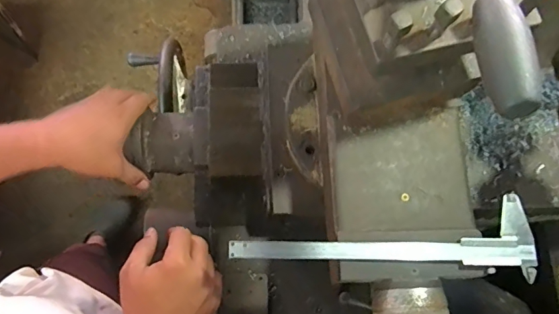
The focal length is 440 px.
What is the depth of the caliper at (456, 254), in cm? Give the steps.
Edges: (228, 242), (536, 267)
Actual size: about 29.1 cm
Size in the image = sqrt((536 - 228)^2 + (267 - 242)^2) = 309 px
Depth = focal length * actual size / size in the image = 440 * 29.1 / 309 = 41.4 cm
